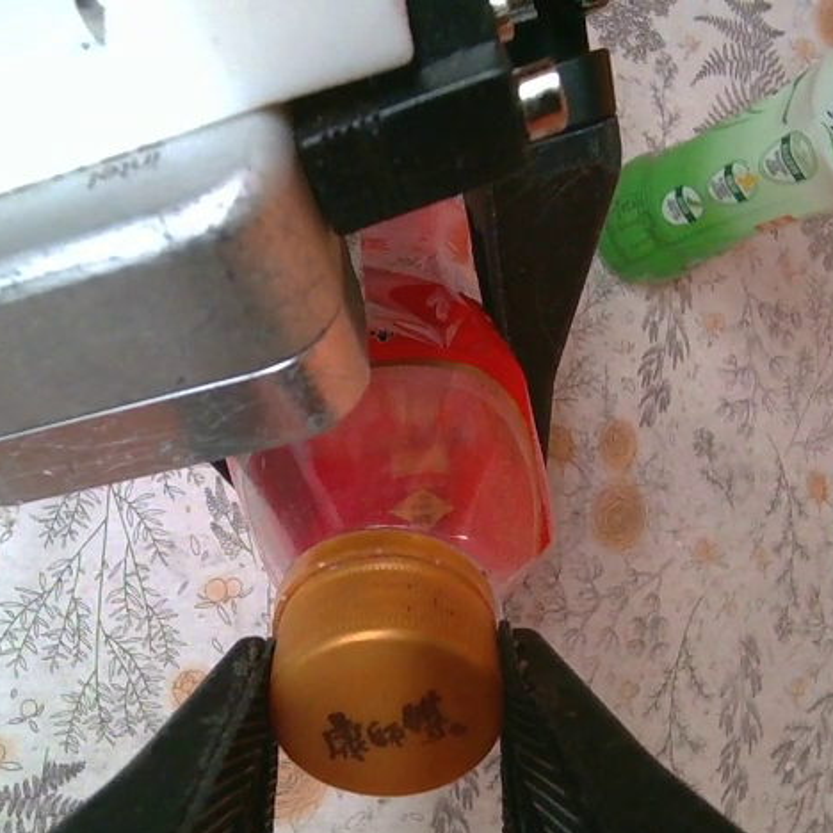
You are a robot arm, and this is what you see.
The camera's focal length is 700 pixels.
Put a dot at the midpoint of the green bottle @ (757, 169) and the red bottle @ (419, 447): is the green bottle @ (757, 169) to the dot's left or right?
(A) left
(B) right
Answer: B
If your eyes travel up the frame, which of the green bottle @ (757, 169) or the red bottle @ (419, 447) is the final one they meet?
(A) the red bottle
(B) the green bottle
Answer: B
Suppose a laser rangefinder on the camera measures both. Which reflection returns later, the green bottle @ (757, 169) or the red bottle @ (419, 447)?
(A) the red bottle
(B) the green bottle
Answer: B
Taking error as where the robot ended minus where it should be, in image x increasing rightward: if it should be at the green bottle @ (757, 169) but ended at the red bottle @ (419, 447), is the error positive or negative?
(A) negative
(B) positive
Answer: A
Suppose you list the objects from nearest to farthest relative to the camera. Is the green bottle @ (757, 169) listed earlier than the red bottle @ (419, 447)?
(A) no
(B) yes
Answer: A
